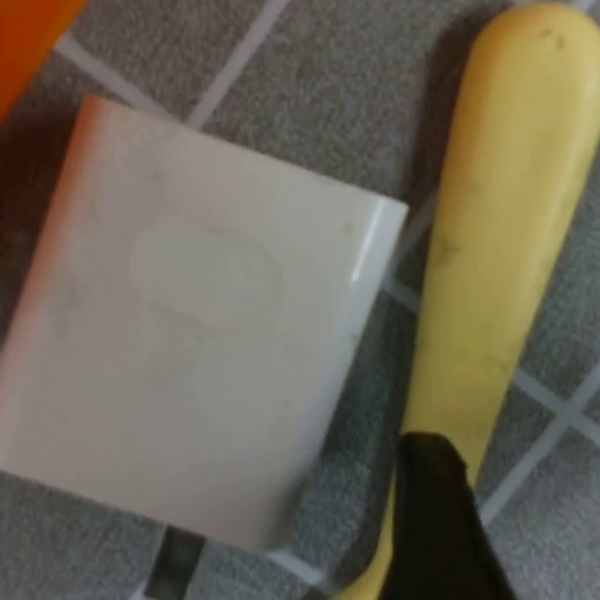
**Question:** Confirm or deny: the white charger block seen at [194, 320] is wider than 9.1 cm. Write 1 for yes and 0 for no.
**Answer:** 0

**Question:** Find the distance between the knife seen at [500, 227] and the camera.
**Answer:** Roughly 12.1 cm

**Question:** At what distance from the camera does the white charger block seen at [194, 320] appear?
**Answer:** Roughly 10.4 cm

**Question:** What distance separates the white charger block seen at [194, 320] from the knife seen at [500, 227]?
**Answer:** Roughly 4.9 cm

